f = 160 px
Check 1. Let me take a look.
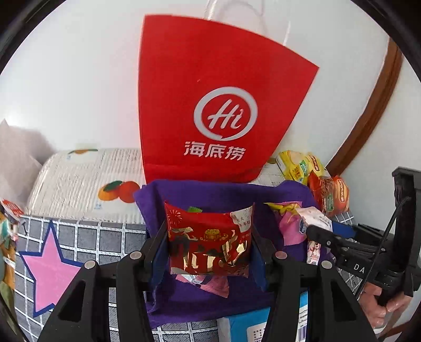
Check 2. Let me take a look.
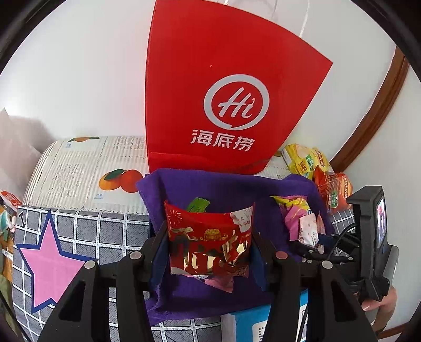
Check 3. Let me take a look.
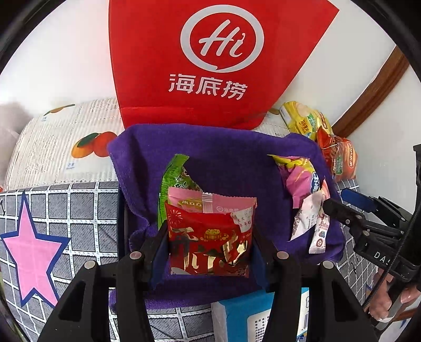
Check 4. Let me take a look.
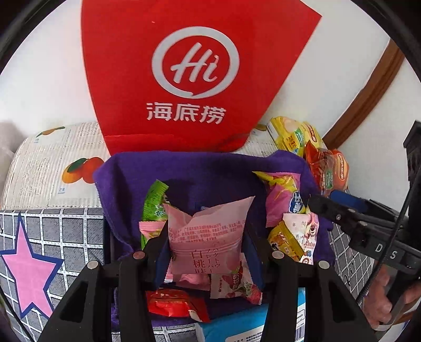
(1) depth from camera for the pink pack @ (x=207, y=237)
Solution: Approx. 9.1 centimeters
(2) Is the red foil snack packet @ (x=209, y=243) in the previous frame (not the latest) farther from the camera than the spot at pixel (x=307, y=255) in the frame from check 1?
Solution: No
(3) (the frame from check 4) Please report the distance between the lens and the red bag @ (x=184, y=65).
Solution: Approx. 13.0 centimeters
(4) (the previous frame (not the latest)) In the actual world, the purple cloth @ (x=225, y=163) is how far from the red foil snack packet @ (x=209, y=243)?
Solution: Approx. 15.4 centimeters
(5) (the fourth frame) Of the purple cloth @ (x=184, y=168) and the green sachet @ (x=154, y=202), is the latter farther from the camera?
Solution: No
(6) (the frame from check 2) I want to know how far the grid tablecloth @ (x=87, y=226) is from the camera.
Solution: Approx. 17.8 centimeters
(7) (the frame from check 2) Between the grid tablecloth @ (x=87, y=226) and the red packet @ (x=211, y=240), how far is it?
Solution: Approx. 20.9 centimeters
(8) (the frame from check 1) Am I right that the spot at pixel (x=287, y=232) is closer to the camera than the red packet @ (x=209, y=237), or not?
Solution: No
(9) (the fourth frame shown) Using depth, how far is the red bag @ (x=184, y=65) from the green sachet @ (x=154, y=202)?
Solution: Approx. 13.7 centimeters
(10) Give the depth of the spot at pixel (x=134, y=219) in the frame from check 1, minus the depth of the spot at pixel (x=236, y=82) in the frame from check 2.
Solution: 6.8 centimeters
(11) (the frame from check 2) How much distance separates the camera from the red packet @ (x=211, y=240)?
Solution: Approx. 8.8 centimeters
